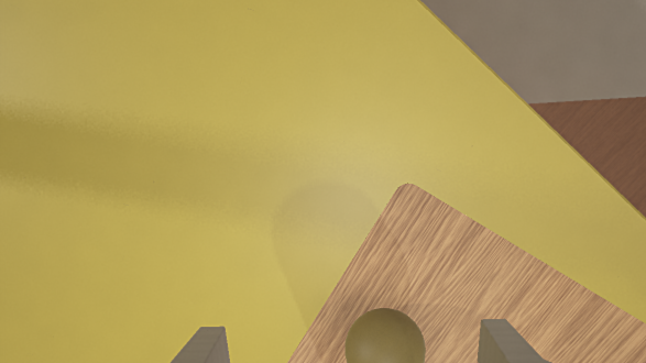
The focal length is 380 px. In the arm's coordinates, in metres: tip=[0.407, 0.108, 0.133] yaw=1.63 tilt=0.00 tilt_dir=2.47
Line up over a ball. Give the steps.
Ball: pixel (385, 350)
Going straight down, the gripper lands at: (349, 225)
Error right in the picture ≈ 0.020 m
Error up in the picture ≈ -0.067 m
Picture right, in the arm's axes = (cos(yaw), sin(yaw)) = (cos(1.63), sin(1.63)) = (-0.059, 0.998)
Picture up, in the arm's axes = (-sin(yaw), cos(yaw)) = (-0.998, -0.059)
Move = error right × picture right + error up × picture up = 0.020 × (-0.059, 0.998) + (-0.067) × (-0.998, -0.059) = (0.066, 0.024) m
Goal = tip + move = (0.407, 0.108) + (0.066, 0.024) = (0.473, 0.132) m
Distance to move = √(0.066² + 0.024²) = 0.070 m
Lined up before the move (within 0.02 m)? 0.070 ≥ 0.02, so no
